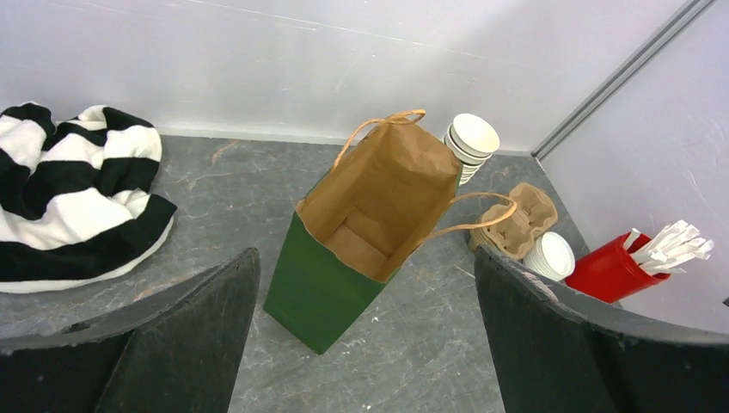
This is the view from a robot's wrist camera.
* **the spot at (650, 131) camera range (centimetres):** 79.5
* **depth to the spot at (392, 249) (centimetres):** 63.7
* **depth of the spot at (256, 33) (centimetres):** 57.4
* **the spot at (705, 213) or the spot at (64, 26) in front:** spot at (64, 26)
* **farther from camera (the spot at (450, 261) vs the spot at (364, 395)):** spot at (450, 261)
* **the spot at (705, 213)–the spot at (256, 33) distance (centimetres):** 88.1
